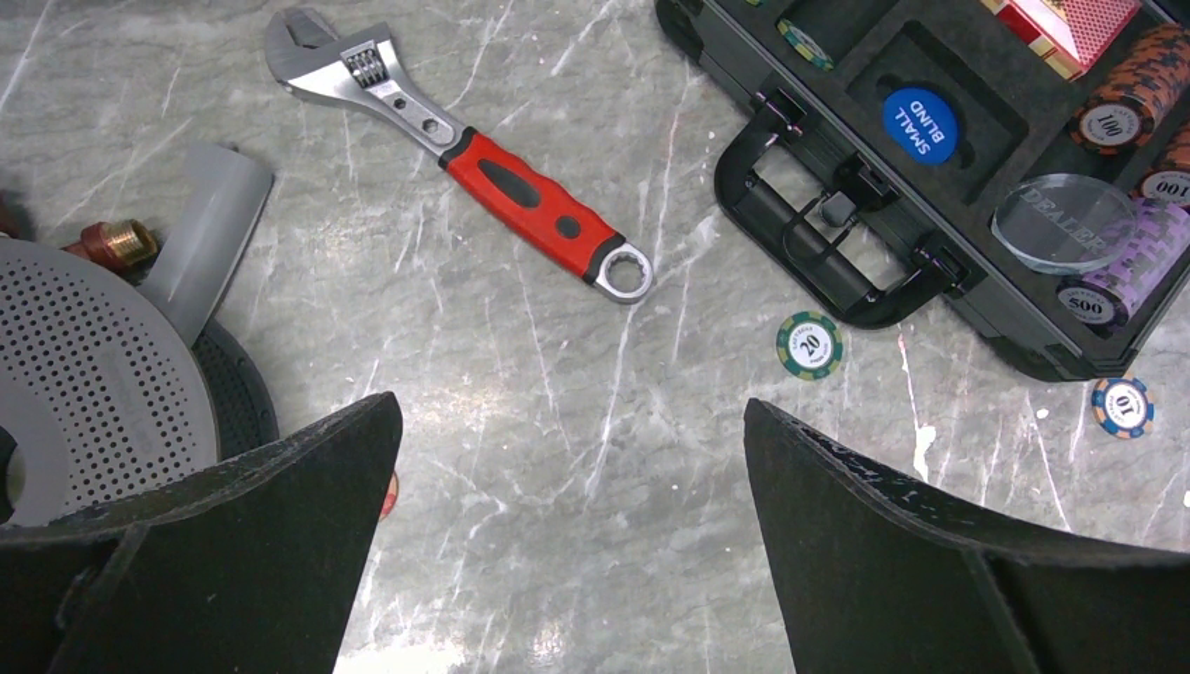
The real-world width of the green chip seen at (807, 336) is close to 40 mm.
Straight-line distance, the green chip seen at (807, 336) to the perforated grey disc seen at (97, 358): 346 mm.
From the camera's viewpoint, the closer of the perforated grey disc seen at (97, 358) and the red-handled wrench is the perforated grey disc.
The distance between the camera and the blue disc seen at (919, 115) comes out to 344 mm.
